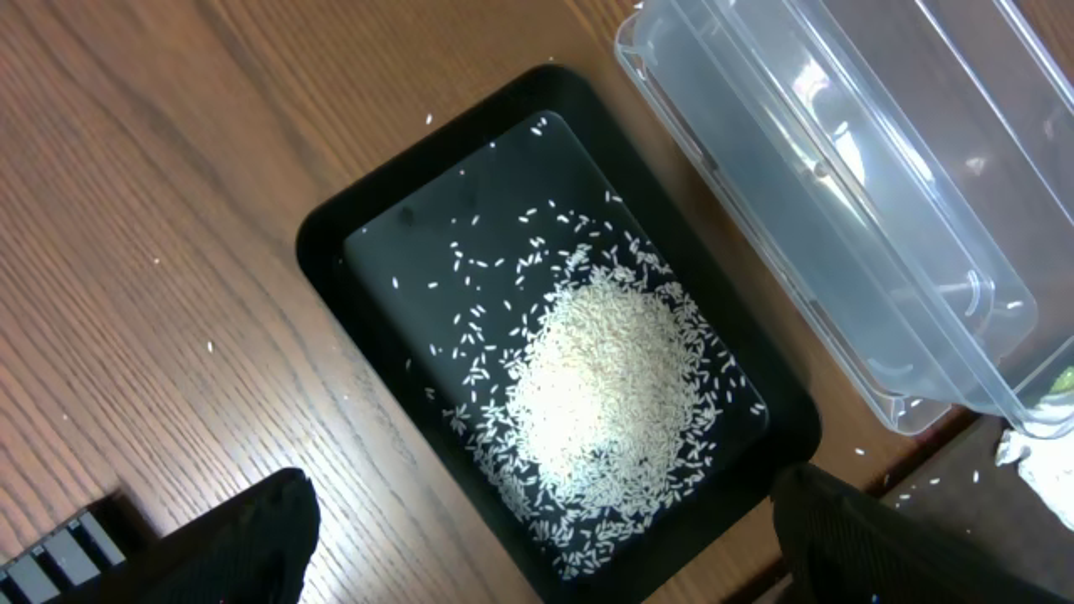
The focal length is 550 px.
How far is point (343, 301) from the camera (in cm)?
31.8
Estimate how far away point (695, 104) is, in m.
0.329
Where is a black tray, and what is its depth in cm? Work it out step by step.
Location: (386, 235)
Opposite edges: (420, 143), (711, 541)
Size in pixels = √((711 − 420)² + (541 − 143)²) = 493 px
Physical size ≈ 29.1 cm
Distance from the camera = focal length × physical size ÷ size in pixels = 550 × 29.1 ÷ 493 = 32.5 cm
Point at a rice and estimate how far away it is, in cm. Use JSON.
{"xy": [598, 386], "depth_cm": 33.2}
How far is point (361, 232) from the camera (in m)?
0.321
